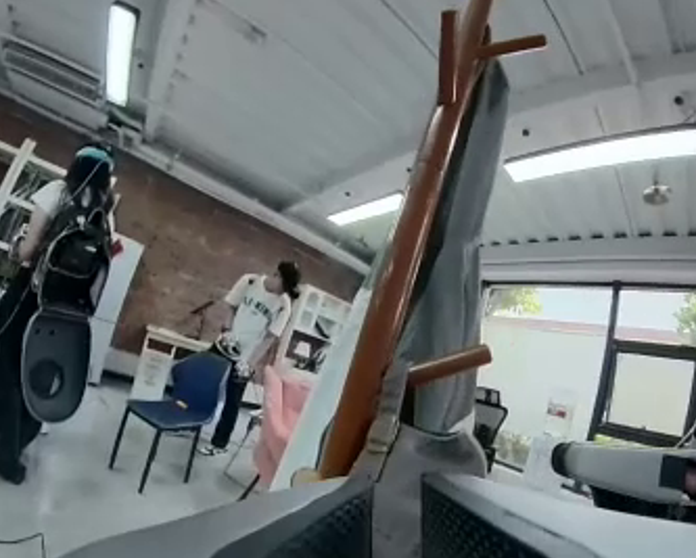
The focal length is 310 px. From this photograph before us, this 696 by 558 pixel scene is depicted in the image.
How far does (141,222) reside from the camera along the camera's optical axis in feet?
11.382

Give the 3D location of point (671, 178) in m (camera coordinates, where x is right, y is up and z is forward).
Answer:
(2.400, 0.863, 1.641)

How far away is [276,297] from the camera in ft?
7.981

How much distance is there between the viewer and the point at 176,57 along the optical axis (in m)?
2.293

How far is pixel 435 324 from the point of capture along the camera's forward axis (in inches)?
11.70

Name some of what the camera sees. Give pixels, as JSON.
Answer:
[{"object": "cap", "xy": [425, 456]}]

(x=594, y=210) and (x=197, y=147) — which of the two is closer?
(x=594, y=210)

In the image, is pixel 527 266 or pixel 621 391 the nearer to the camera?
pixel 621 391

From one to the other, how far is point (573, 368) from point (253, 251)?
4165mm

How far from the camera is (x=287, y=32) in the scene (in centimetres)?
191.7

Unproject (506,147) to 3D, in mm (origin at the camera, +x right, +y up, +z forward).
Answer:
(1215, 1074, 2234)

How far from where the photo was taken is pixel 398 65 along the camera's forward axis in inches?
76.25

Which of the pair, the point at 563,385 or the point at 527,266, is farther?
the point at 527,266

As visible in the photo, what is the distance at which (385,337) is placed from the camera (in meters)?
0.246

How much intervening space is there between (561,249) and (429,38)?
257.1 centimetres

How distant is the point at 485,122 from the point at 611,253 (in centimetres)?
329.4

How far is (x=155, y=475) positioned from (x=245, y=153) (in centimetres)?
322.5

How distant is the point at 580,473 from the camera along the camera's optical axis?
0.151 metres
